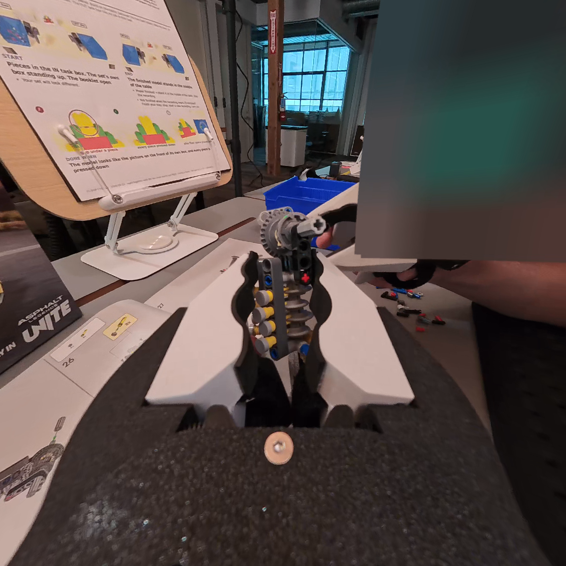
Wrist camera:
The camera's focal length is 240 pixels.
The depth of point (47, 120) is 27.7 centimeters.
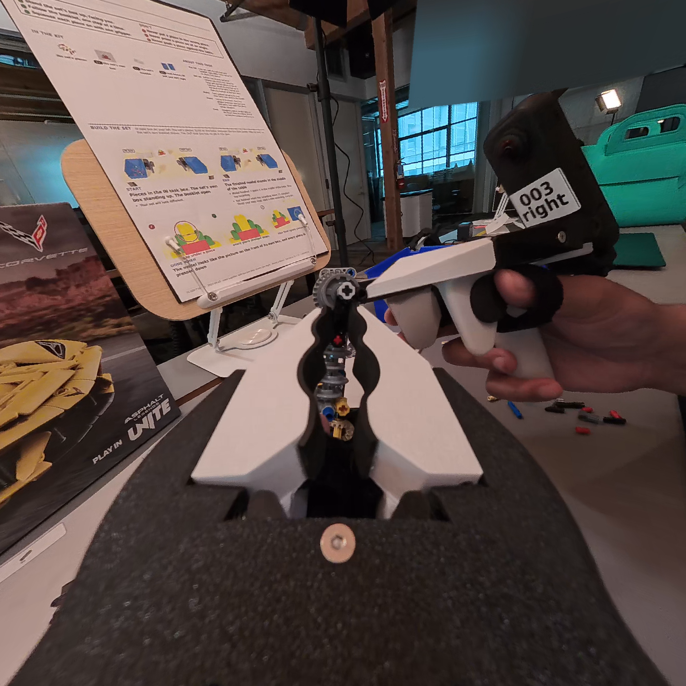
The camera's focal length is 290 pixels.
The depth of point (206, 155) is 43.2 centimeters.
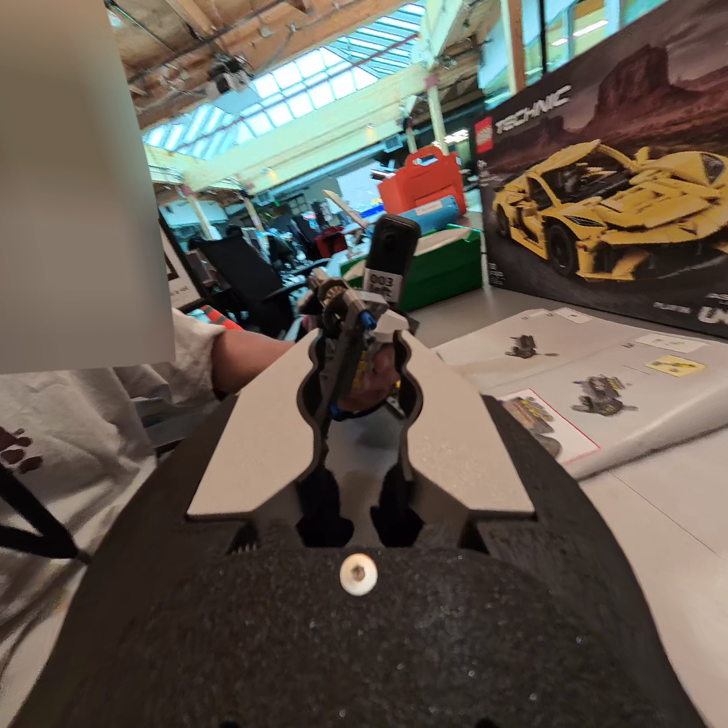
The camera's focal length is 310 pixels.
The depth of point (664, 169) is 26.6 centimeters.
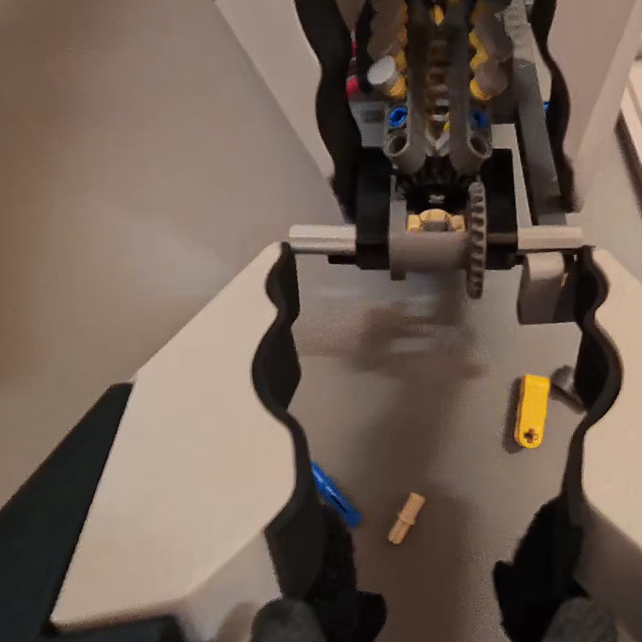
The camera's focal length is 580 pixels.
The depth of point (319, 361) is 19.5 centimeters.
